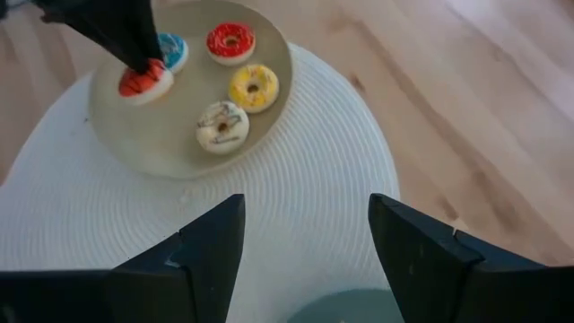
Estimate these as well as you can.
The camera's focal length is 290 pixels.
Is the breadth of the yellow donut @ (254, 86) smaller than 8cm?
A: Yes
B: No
A
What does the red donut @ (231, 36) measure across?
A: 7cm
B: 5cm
B
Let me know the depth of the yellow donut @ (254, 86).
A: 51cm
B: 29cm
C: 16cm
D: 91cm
B
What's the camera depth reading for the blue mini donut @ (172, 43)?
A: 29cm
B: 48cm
A
